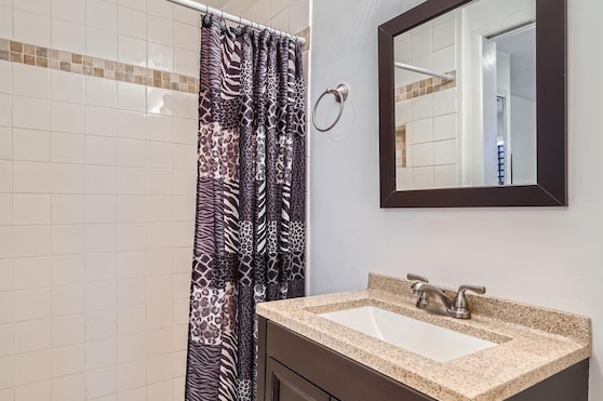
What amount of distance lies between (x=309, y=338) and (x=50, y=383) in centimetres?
181

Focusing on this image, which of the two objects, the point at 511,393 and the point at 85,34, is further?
the point at 85,34

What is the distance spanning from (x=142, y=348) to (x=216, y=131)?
1.55 m

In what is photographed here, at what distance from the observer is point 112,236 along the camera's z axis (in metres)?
2.19

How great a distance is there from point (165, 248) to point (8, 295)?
2.68ft

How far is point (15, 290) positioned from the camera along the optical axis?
1.93 meters

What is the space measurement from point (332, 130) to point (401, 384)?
1.15 meters

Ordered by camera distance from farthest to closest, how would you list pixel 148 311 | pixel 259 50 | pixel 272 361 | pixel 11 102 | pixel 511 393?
pixel 148 311
pixel 11 102
pixel 259 50
pixel 272 361
pixel 511 393

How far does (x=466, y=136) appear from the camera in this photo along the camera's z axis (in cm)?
120

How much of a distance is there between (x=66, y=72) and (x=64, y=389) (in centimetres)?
173

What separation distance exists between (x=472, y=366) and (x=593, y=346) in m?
0.39

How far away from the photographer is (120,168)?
2.22 metres

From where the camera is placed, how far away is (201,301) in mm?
1462

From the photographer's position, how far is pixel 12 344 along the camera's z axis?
192cm

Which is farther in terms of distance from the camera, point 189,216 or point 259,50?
point 189,216

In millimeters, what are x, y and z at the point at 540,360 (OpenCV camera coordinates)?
(492, 329, 802)

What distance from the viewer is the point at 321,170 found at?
175cm

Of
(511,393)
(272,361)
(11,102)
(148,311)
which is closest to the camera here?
(511,393)

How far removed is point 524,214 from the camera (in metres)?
1.04

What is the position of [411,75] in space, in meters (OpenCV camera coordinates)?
(0.38, -0.43, 1.35)

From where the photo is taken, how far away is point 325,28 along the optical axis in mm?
1737

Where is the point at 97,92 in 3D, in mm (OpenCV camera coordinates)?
(-1155, -611, 2159)
